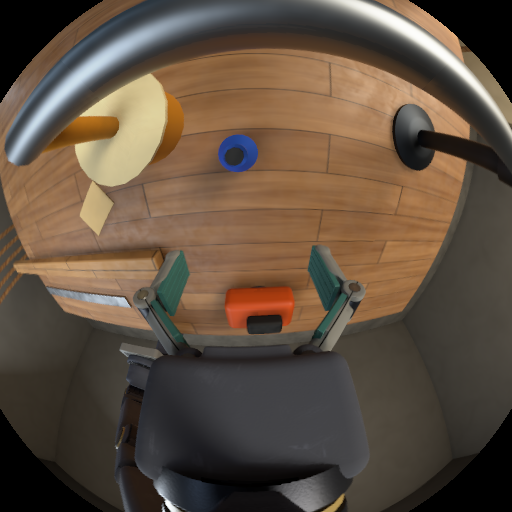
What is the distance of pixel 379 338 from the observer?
2219 mm

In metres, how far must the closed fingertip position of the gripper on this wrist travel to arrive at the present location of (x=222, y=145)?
0.170

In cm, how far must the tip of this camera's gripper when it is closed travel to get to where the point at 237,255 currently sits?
28.5

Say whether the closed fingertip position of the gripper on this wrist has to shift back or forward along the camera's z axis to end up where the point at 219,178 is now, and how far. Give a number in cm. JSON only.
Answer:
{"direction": "forward", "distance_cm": 17.7}

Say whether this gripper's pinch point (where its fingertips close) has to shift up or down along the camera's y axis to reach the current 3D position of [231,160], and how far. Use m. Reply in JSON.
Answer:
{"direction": "up", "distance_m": 0.101}

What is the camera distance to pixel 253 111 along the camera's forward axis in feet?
0.792

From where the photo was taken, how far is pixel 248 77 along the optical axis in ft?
0.657

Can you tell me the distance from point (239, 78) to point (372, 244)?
1.604 ft

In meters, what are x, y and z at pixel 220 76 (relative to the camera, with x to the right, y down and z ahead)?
(-0.062, -0.312, 0.195)

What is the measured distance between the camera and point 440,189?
0.305m

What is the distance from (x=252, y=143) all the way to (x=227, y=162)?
72 millimetres

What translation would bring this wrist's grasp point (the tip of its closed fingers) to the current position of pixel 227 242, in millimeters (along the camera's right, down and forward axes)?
(-57, -33, 260)

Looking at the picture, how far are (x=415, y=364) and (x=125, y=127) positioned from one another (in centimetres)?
359.8

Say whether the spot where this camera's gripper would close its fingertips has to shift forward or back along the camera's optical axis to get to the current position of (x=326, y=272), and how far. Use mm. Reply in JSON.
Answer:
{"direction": "back", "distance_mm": 30}

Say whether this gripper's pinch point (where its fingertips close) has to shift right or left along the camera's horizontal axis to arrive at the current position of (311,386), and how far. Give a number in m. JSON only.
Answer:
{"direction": "right", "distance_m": 0.023}

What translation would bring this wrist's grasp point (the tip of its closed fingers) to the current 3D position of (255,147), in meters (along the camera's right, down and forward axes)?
(0.006, -0.150, 0.076)

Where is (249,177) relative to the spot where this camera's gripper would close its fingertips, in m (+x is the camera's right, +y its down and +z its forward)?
(-0.006, -0.150, 0.179)

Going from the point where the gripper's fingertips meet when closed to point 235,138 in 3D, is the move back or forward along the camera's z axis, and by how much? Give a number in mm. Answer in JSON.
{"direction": "forward", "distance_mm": 62}

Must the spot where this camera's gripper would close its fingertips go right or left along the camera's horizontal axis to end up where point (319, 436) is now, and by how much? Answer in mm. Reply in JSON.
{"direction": "right", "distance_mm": 23}

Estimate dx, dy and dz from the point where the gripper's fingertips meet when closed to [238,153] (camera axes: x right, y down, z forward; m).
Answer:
(-0.011, -0.107, 0.025)
